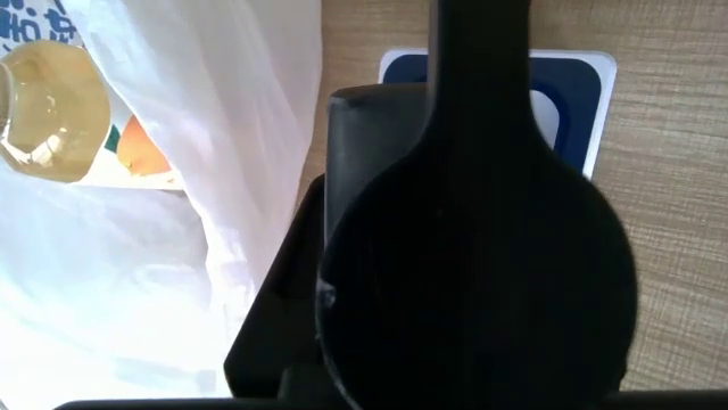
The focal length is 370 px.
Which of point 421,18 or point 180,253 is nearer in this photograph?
point 421,18

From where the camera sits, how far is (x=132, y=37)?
0.497 feet

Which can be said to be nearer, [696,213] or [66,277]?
[696,213]

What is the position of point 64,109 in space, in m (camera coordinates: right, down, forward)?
(-0.135, -0.042, 0.168)

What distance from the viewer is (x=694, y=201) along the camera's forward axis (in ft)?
0.513

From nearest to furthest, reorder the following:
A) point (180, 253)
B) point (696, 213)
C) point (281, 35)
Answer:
point (696, 213)
point (281, 35)
point (180, 253)

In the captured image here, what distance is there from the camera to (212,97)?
0.171m

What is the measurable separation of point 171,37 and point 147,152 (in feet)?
0.212

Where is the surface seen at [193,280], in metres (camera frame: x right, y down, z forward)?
(-0.118, 0.054, 0.260)

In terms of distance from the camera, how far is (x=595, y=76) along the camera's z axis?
17.1 cm

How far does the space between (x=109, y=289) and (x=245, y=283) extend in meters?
0.121

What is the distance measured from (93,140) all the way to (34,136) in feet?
0.070

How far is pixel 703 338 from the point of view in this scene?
0.154m

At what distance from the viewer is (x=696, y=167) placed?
15.6 centimetres

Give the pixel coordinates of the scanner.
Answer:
(575,82)

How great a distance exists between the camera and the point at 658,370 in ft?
0.527

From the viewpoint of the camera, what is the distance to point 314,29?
0.780 feet

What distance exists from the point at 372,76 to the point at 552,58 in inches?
4.00

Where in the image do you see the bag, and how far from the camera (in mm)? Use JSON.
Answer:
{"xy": [229, 148], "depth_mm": 176}
